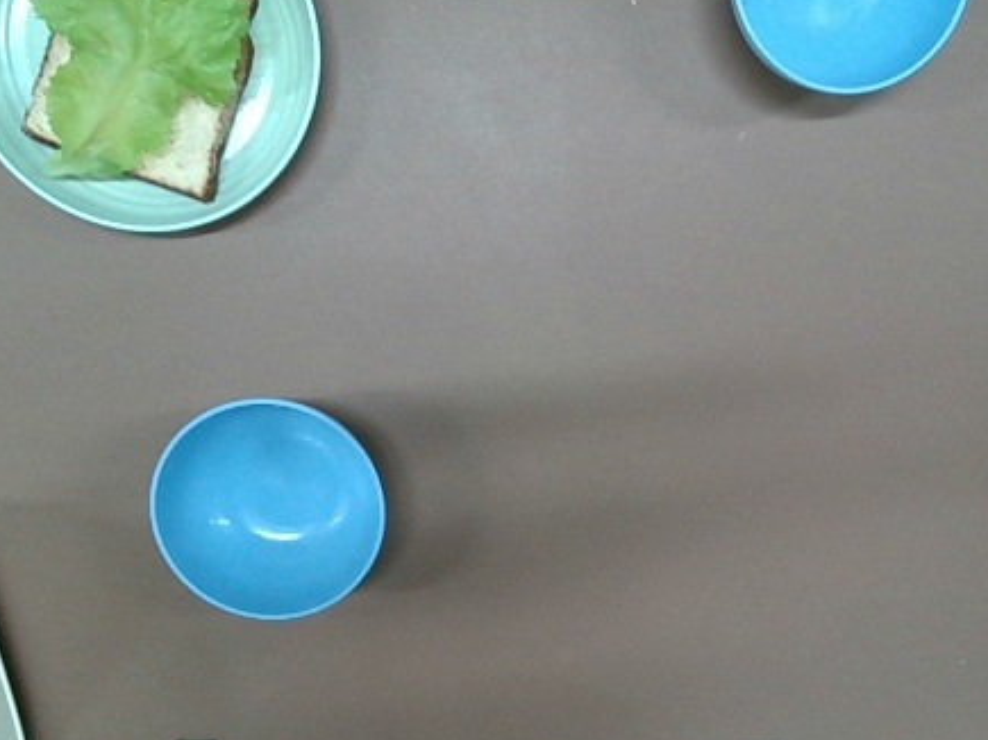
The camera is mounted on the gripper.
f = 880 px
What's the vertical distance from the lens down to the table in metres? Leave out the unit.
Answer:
0.546
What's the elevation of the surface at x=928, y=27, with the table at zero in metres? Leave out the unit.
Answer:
0.031
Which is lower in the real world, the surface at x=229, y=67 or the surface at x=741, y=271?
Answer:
surface at x=741, y=271
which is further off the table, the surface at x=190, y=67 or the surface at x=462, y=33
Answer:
surface at x=190, y=67
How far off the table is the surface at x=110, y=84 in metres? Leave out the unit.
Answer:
0.034
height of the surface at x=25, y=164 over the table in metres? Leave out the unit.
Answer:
0.019
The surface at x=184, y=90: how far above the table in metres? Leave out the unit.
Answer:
0.023
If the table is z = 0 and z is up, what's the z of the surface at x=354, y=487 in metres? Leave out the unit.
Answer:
0.021
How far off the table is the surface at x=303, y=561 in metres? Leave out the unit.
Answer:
0.023
